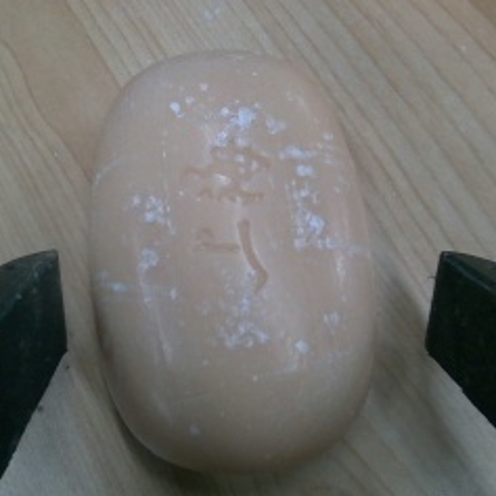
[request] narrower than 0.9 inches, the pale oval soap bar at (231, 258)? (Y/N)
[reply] N.
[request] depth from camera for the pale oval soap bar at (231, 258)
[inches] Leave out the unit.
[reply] 3.3
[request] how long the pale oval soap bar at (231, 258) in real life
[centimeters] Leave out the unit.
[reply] 8.7
